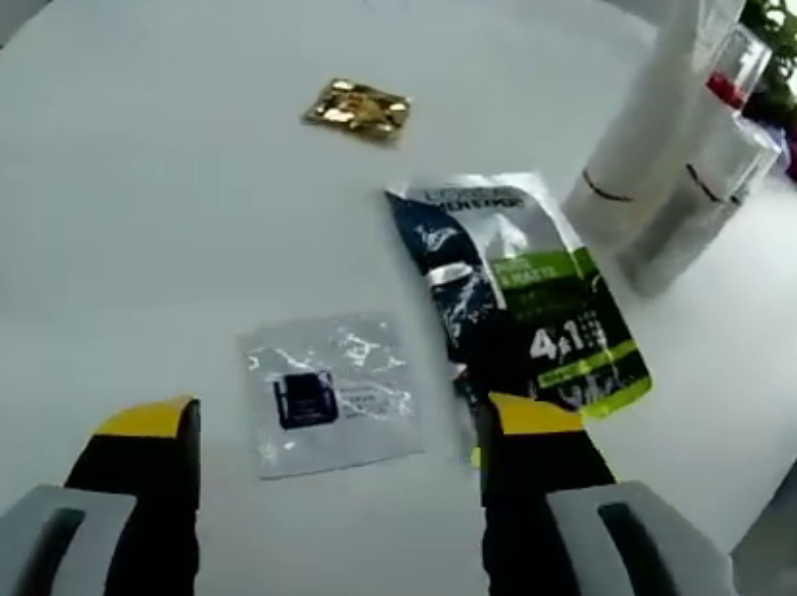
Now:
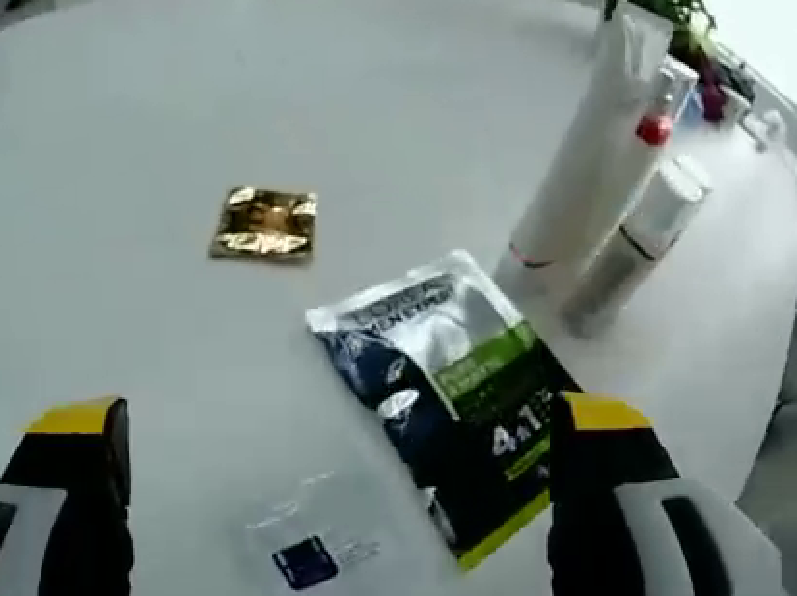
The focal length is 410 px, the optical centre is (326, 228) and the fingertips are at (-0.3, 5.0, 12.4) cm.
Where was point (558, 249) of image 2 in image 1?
[626, 184]
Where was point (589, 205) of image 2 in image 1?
[658, 147]
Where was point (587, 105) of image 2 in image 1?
[662, 42]
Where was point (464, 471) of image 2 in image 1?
[497, 361]
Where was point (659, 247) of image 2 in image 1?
[722, 191]
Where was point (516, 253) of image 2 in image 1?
[587, 180]
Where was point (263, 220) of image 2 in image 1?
[358, 105]
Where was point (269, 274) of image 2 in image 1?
[355, 145]
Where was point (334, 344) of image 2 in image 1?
[402, 207]
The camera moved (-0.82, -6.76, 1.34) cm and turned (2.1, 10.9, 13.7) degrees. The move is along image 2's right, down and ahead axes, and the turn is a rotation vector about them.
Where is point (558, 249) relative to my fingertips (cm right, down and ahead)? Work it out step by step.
Match in image 1: (626, 184)
Lens distortion: too large to triangulate
Depth ~ 20.7 cm
Right of the camera ~ 13.3 cm
Down from the camera ~ 1.2 cm
From the fingertips = (right, down, depth) - fingertips = (13.3, 1.2, 20.7) - (-0.3, 5.0, 12.4) = (13.6, -3.8, 8.3) cm
If I closed now, would that point be between the fingertips? no
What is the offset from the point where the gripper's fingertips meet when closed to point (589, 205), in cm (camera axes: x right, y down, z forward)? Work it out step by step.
Match in image 1: (658, 147)
Lens distortion: too large to triangulate
Depth ~ 18.5 cm
Right of the camera ~ 14.0 cm
Down from the camera ~ -1.2 cm
From the fingertips = (right, down, depth) - fingertips = (14.0, -1.2, 18.5) - (-0.3, 5.0, 12.4) = (14.3, -6.2, 6.1) cm
If I closed now, would that point be between the fingertips? no
